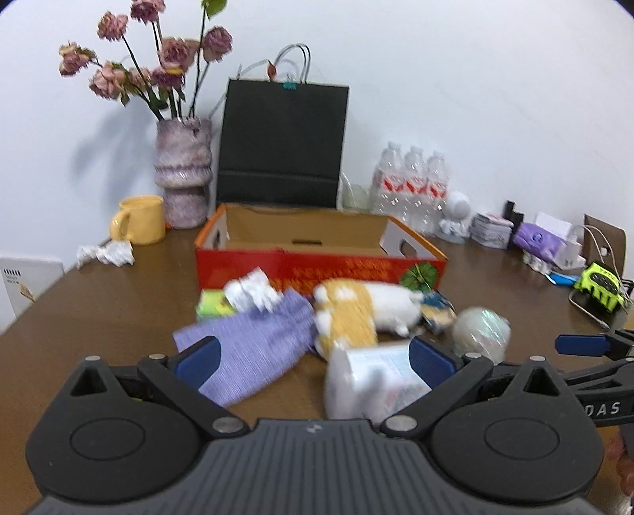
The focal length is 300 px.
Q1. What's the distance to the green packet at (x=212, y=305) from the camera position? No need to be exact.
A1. 0.31 meters.

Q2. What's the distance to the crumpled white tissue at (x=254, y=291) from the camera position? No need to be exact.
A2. 0.28 meters.

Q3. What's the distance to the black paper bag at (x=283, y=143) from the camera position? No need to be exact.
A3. 0.56 meters.

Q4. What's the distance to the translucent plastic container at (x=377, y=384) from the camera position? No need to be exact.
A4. 0.18 meters.

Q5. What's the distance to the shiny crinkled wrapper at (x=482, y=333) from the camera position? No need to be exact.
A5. 0.26 meters.

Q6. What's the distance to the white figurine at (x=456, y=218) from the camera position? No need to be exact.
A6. 0.72 meters.

